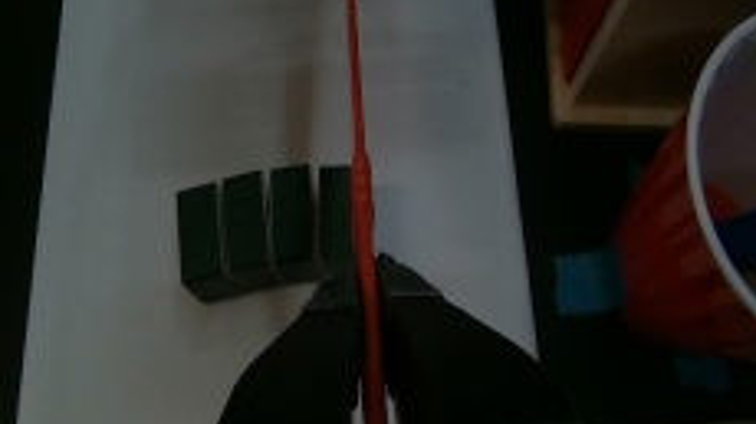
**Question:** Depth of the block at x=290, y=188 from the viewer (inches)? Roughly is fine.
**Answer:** 10 inches

